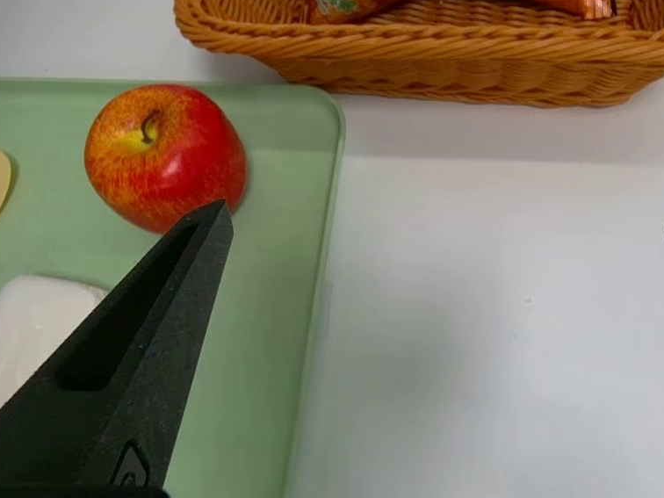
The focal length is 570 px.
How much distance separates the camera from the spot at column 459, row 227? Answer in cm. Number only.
31.9

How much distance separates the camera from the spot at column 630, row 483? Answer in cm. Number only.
25.3

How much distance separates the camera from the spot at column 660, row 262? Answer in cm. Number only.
29.0

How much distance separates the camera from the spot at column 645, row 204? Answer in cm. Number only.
30.5

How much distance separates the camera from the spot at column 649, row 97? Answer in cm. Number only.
33.0

